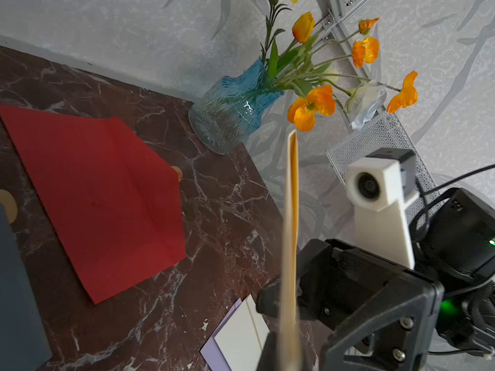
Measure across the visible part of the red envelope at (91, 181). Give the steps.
Physical size: about 14.5 cm
Edges: (43, 206), (153, 151)
Apparent size = sqrt((153 - 43)^2 + (206 - 151)^2) = 123 px
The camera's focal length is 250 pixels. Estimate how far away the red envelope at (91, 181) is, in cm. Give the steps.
Distance from the camera = focal length * physical size / apparent size = 250 * 14.5 / 123 = 29.5 cm
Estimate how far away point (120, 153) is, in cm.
35.6
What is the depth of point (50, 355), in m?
0.20
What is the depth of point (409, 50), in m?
0.63
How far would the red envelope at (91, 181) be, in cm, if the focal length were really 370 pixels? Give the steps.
Distance from the camera = focal length * physical size / apparent size = 370 * 14.5 / 123 = 43.6 cm
